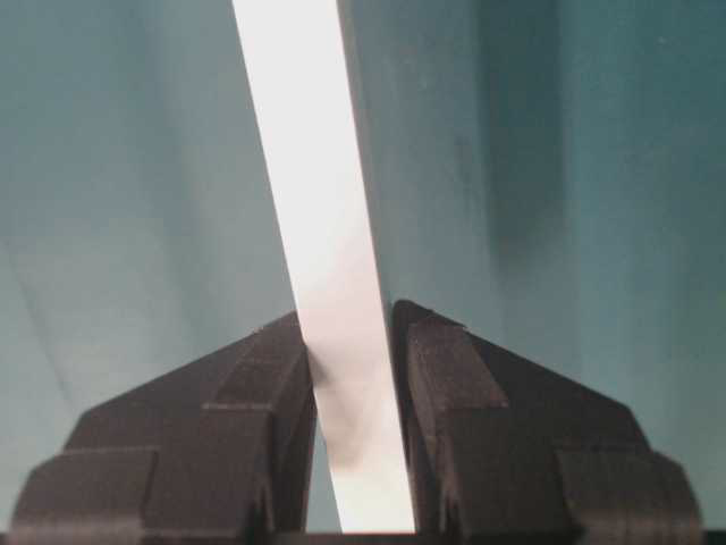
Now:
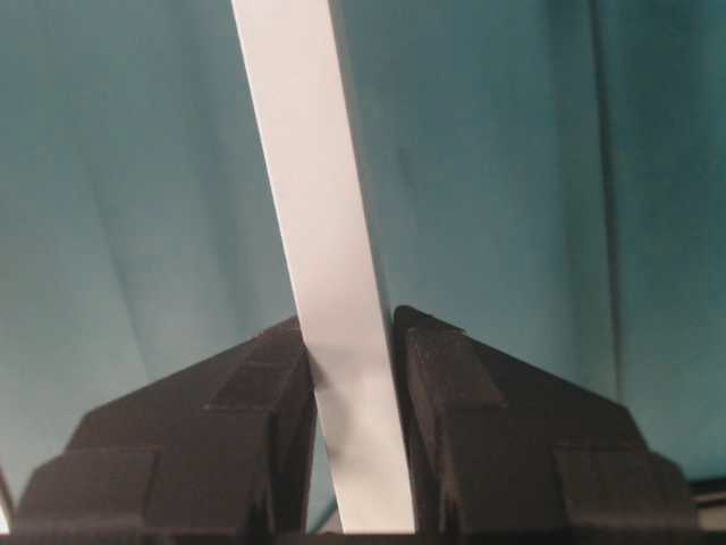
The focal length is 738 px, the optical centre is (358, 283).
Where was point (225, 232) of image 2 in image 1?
[180, 250]
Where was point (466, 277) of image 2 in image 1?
[546, 327]
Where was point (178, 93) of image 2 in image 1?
[97, 34]
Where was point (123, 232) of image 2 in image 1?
[25, 246]
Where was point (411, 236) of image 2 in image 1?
[465, 266]
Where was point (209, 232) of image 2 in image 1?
[156, 249]
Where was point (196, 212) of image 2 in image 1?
[136, 221]
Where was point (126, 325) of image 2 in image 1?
[42, 374]
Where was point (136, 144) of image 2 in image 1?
[36, 115]
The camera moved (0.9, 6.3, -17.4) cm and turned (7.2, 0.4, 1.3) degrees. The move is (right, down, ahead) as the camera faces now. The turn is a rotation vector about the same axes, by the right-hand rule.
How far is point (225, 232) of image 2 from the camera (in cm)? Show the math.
Match in image 1: (180, 250)
Lens distortion: small
Without the rotation = (180, 250) rotated by (-7.2, -0.4, -1.3) degrees = (174, 347)
Disparity in y = 347 - 232 = 115 px
Pixels from centre = 347 - 283 = 64 px
Depth = (focal length * move down - pixels from centre * move ahead) / disparity = (738 * 6.3 - 64 * (-17.4)) / 115 = (4649.4 - (-1113.6)) / 115 = 5763 / 115 = 50.1 cm
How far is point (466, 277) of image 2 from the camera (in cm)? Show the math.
Match in image 1: (546, 327)
Lens distortion: small
Without the rotation = (546, 327) rotated by (-7.2, -0.4, -1.3) degrees = (545, 417)
Disparity in y = 417 - 277 = 140 px
Pixels from centre = 417 - 283 = 134 px
Depth = (focal length * move down - pixels from centre * move ahead) / disparity = (738 * 6.3 - 134 * (-17.4)) / 140 = (4649.4 - (-2331.6)) / 140 = 6981 / 140 = 49.9 cm
